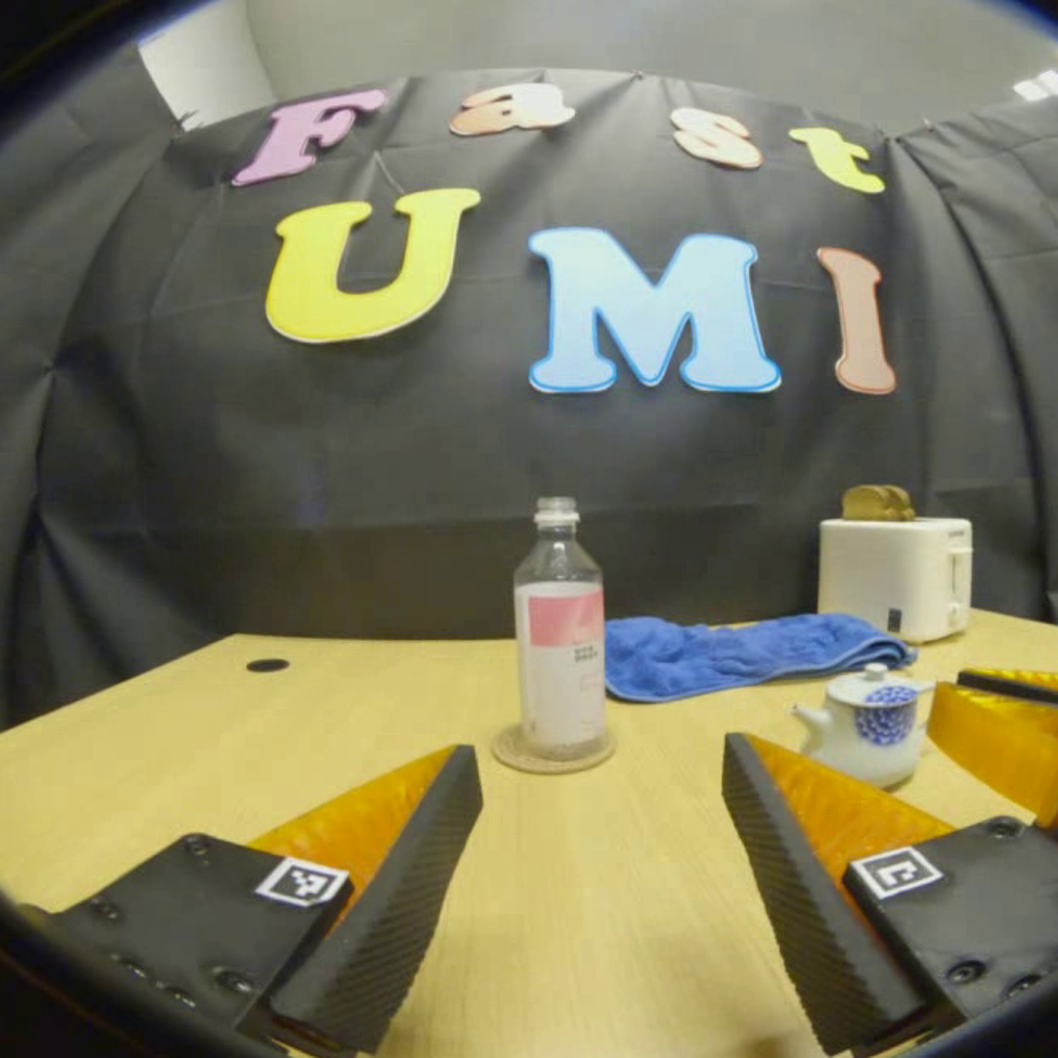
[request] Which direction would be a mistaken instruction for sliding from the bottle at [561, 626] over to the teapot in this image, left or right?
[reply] Left.
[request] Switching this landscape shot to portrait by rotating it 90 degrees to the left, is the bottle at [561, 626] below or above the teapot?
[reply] Below.
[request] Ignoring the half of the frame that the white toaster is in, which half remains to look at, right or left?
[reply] Left.
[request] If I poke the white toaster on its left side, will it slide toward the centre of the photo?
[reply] No.
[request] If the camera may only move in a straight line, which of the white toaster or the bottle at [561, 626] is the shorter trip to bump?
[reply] The bottle.
